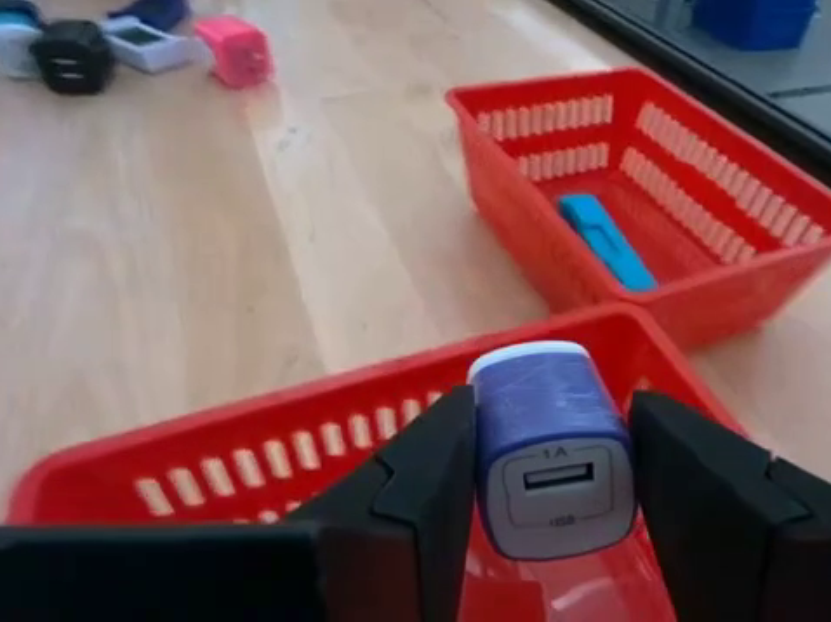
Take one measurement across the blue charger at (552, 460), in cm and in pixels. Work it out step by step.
Physical span ≈ 4.1 cm
Edges: (540, 343), (563, 559)
Span in the image = sqrt((563 - 540)^2 + (559 - 343)^2) = 217 px
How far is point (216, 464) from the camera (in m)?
0.137
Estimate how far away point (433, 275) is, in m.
0.251
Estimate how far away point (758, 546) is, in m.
0.061
